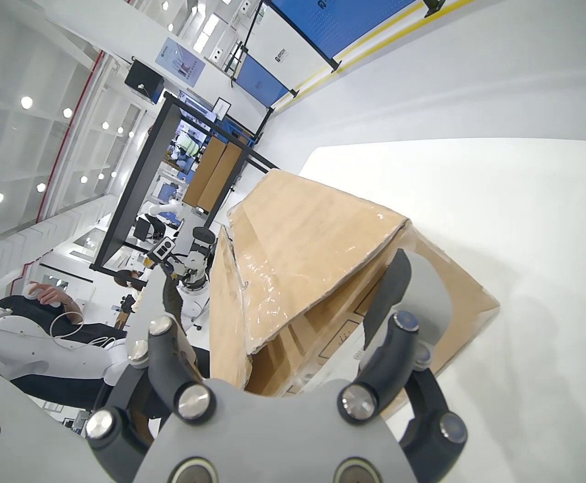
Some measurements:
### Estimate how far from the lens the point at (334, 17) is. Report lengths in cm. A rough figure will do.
Approx. 206cm

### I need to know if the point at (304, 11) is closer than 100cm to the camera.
Nope

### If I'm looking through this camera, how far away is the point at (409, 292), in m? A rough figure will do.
Approx. 0.08m

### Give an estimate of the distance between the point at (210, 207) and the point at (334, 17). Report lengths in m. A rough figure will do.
Approx. 2.53m

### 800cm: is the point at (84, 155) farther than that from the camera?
Nope

